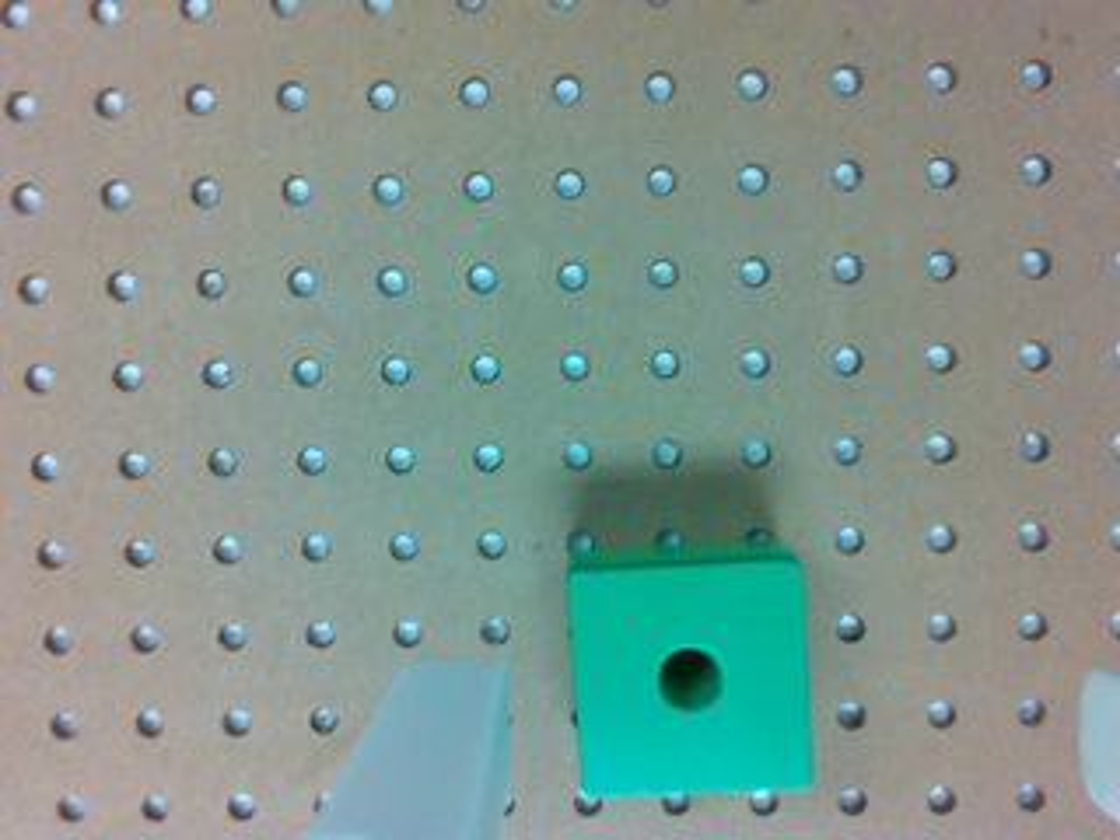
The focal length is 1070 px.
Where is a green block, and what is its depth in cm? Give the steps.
Location: (691, 666)
Edges: (683, 546), (699, 793)
Size in the image = √((699 − 683)² + (793 − 546)²) = 248 px
True size ≈ 6.3 cm
Distance from the camera = focal length × true size / size in the image = 1070 × 6.3 / 248 = 27.2 cm
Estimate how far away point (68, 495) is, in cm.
30.6
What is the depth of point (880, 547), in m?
0.301
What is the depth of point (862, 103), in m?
0.290
